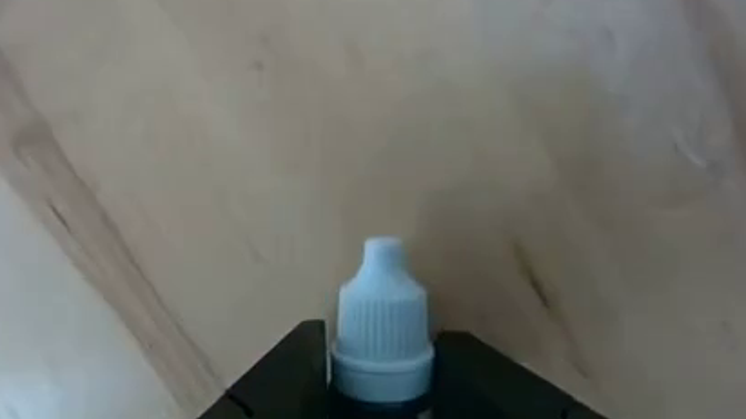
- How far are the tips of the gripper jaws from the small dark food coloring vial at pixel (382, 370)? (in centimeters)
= 1.9
